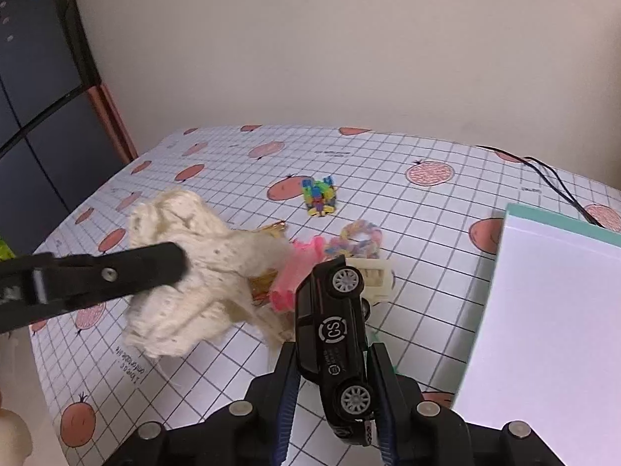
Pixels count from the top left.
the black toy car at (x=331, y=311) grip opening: 24 mm
